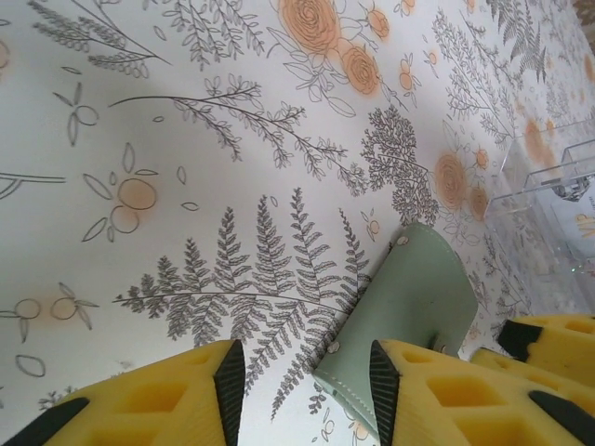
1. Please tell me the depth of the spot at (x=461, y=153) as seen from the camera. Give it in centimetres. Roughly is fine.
Approximately 27 cm.
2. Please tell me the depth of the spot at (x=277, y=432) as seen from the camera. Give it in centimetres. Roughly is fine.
Approximately 16 cm.
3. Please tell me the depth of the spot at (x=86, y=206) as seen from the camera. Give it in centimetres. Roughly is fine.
Approximately 12 cm.
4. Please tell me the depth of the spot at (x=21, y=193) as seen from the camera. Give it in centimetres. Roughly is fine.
Approximately 11 cm.
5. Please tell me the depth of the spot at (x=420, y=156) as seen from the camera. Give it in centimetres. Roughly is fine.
Approximately 24 cm.
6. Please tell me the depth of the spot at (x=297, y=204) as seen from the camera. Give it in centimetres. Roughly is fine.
Approximately 17 cm.
